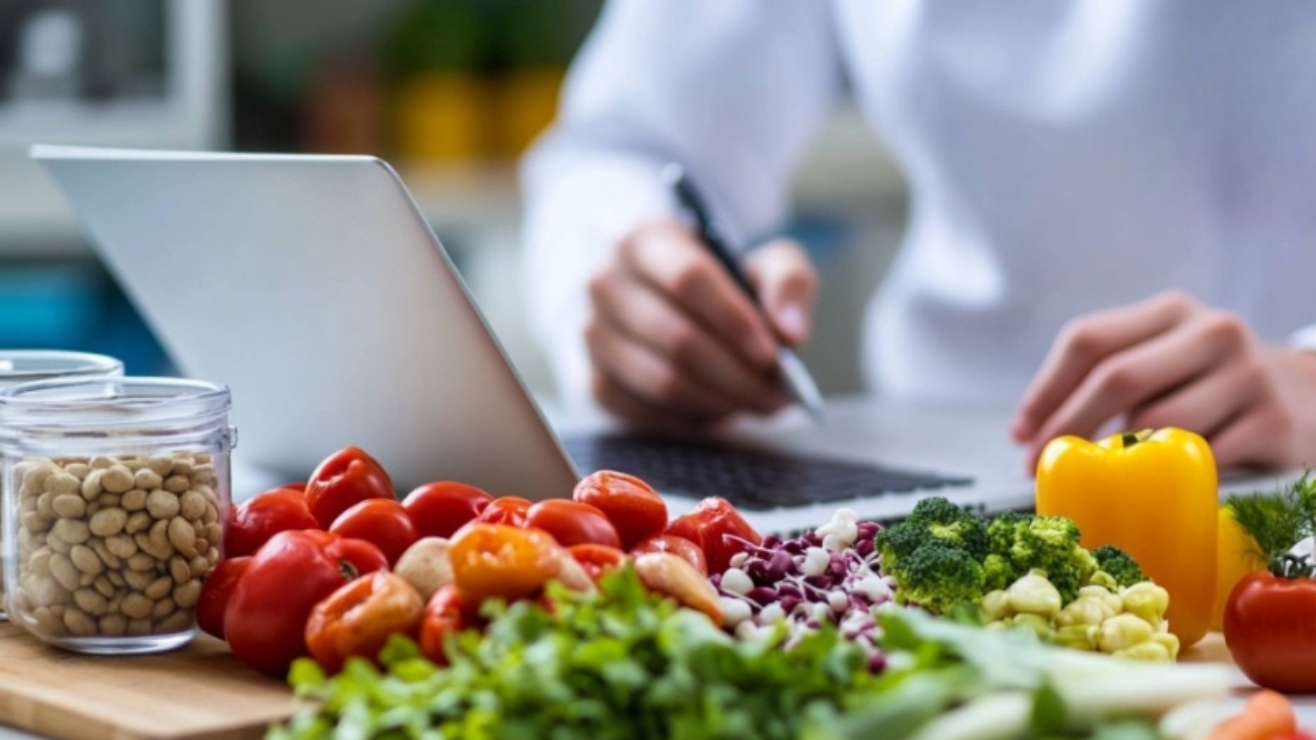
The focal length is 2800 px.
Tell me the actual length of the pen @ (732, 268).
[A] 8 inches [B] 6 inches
[B]
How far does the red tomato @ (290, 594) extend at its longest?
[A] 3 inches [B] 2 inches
[B]
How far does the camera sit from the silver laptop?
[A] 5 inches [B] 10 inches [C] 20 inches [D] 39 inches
[D]
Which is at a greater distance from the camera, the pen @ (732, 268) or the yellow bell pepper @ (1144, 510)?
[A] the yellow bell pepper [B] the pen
[B]
